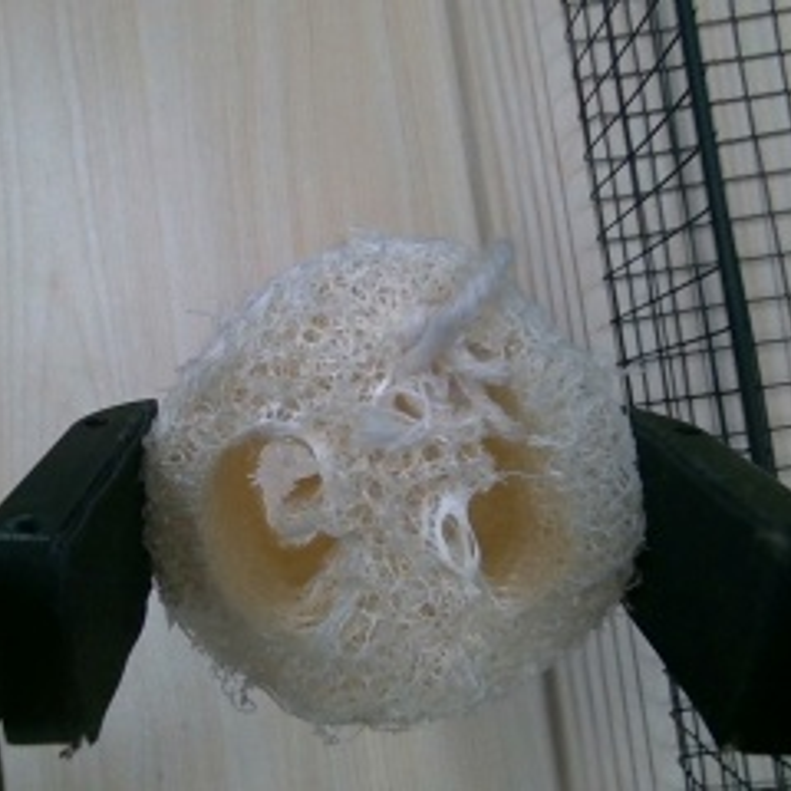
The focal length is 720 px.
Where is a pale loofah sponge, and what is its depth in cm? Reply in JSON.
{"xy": [393, 519], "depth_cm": 7.2}
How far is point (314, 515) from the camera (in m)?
0.073
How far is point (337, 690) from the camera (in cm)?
7.5
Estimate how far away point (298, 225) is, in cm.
23.4
